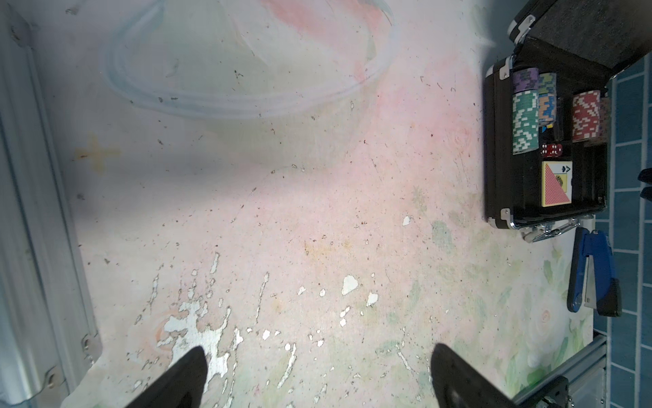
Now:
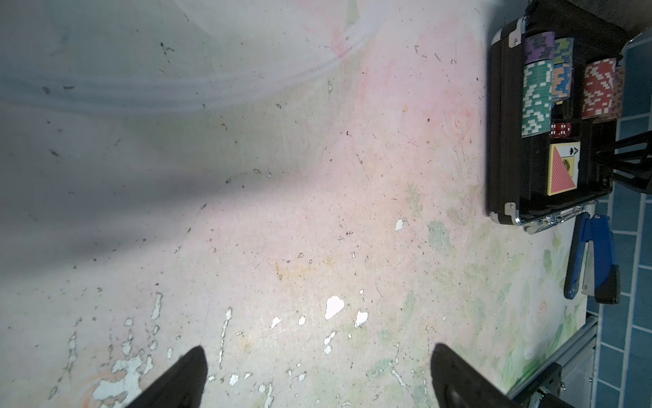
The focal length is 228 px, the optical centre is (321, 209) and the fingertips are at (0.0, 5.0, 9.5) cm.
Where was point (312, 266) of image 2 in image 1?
[332, 247]
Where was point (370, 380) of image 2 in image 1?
[379, 357]
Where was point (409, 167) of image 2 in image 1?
[415, 172]
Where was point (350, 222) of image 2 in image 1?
[365, 214]
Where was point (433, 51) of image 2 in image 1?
[435, 81]
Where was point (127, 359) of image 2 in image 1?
[190, 302]
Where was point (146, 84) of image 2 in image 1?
[222, 98]
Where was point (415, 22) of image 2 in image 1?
[420, 58]
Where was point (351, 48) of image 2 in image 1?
[369, 77]
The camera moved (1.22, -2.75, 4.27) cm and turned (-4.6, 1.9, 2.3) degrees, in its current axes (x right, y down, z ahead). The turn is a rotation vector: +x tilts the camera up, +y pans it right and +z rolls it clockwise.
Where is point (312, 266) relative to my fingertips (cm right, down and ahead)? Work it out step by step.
Match in image 1: (332, 247)
Lens distortion: small
With the camera's turn undone = (332, 247) rotated by (4.6, -1.9, -2.3) degrees = (325, 228)
Disparity in y = 228 - 266 = -38 px
Pixels from centre = 228 - 209 = 19 px
Depth = (focal length * move down - pixels from centre * move ahead) / disparity = (228 * (-2.75) - 19 * 4.27) / (-38) = (-627 - 81.13) / (-38) = -708.13 / (-38) = 18.6 cm
Right of the camera ~ -0.8 cm
Down from the camera ~ 4.3 cm
From the fingertips = (right, down, depth) - fingertips = (-0.8, 4.3, 18.6) - (0.0, 5.0, 9.5) = (-0.8, -0.7, 9.1) cm
Between the fingers? no
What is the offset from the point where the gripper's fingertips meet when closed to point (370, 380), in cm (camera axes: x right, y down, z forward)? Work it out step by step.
Match in image 1: (379, 357)
Lens distortion: small
With the camera's turn undone = (379, 357) rotated by (4.6, -1.9, -2.3) degrees = (374, 329)
Disparity in y = 329 - 380 = -51 px
Pixels from centre = 329 - 209 = 120 px
Depth = (focal length * move down - pixels from centre * move ahead) / disparity = (228 * (-2.75) - 120 * 4.27) / (-51) = (-627 - 512.4) / (-51) = -1139.4 / (-51) = 22.3 cm
Right of the camera ~ 4.8 cm
Down from the camera ~ 15.5 cm
From the fingertips = (right, down, depth) - fingertips = (4.8, 15.5, 22.3) - (0.0, 5.0, 9.5) = (4.8, 10.5, 12.8) cm
Between the fingers? no
